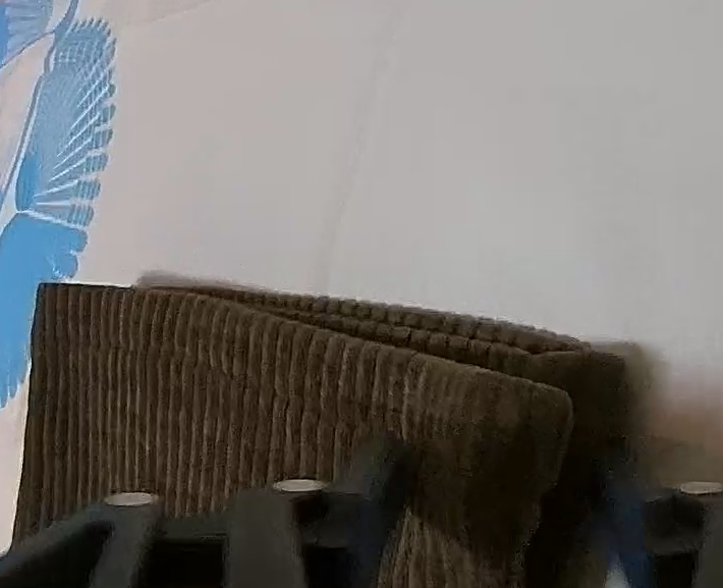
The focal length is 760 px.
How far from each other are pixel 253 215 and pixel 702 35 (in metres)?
0.16

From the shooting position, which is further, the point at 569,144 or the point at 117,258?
the point at 117,258

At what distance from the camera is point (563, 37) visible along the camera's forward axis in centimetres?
18.5

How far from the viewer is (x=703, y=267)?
148 millimetres

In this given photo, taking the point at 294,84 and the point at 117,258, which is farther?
the point at 117,258

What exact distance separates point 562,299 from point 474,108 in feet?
0.20

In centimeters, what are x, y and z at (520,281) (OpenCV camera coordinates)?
(3.8, -0.3, 17.9)

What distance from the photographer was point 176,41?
13.25 inches

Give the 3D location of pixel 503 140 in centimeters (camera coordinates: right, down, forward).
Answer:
(3.6, -4.0, 19.2)

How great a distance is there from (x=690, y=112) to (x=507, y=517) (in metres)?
0.10

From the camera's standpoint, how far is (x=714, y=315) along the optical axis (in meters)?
0.14

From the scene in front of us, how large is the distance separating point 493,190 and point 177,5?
9.05 inches

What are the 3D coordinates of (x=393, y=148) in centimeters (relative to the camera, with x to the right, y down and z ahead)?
(0.9, -4.2, 21.9)

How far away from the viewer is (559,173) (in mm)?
178

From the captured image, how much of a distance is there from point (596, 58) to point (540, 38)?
0.065 ft

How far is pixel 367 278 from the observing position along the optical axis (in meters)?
0.21

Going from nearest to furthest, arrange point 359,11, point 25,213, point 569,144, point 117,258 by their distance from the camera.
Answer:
1. point 569,144
2. point 359,11
3. point 117,258
4. point 25,213

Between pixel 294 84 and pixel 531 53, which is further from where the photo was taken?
pixel 294 84

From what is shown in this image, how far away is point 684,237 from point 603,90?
4.5 centimetres

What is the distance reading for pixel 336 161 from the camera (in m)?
0.24

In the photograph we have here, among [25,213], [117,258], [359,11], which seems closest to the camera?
[359,11]

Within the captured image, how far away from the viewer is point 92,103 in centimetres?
39.4

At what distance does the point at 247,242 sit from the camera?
0.26 m
